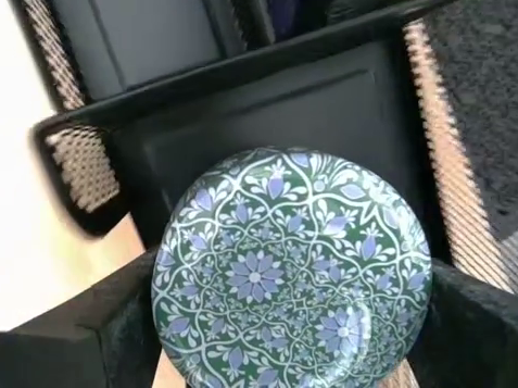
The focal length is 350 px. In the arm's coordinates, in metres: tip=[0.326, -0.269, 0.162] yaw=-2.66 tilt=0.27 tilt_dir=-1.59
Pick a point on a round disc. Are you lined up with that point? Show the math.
Round disc: pixel (289, 267)
Spot straight below the gripper: (275, 253)
Gap right in the image ≈ -0.003 m
Gap up in the image ≈ 0.005 m, ignoring height (the point only appears below the landing spot because of the viewpoint)
Image right, in the arm's axes = (cos(yaw), sin(yaw)) = (cos(-2.66), sin(-2.66)) = (-0.886, -0.463)
Image up, in the arm's axes = (-sin(yaw), cos(yaw)) = (0.463, -0.886)
Move = gap right × image right + gap up × image up = -0.003 × (-0.886, -0.463) + 0.005 × (0.463, -0.886) = (0.005, -0.003) m
New position = tip + move = (0.326, -0.269) + (0.005, -0.003) = (0.331, -0.272) m
Length of the move = √(0.005² + (-0.003)²) = 0.006 m
Lined up (within 0.02 m)? 0.006 < 0.02, so yes
